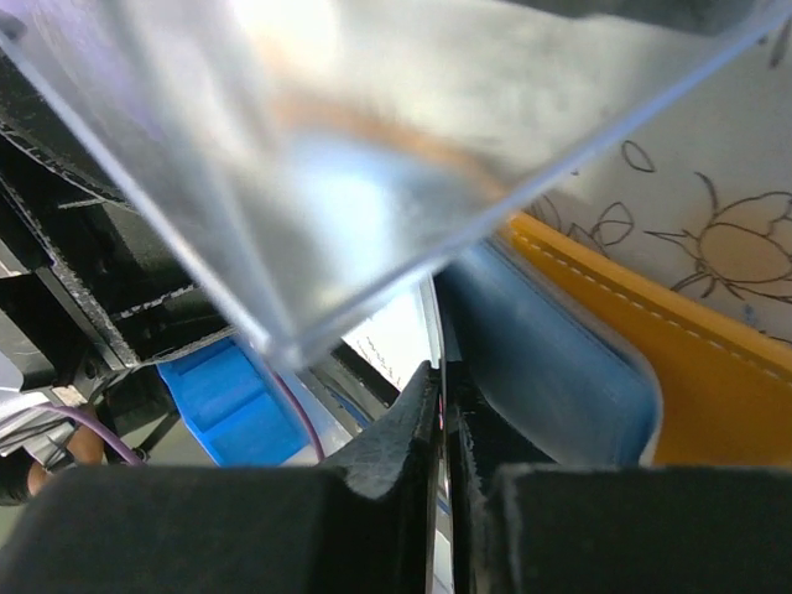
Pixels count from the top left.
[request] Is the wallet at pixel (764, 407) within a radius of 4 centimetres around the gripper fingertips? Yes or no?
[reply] no
